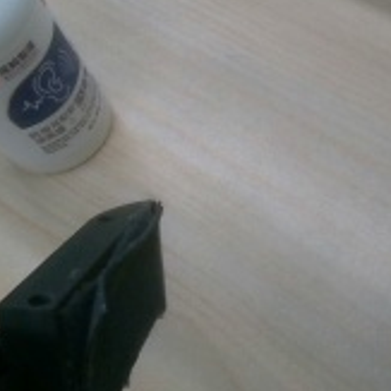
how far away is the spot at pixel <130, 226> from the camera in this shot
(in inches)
3.4in
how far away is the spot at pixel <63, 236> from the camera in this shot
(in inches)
5.6in
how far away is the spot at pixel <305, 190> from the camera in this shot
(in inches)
5.3in
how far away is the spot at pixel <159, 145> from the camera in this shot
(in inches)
5.8in
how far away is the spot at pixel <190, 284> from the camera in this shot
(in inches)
5.2in
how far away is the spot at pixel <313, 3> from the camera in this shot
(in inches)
6.2in
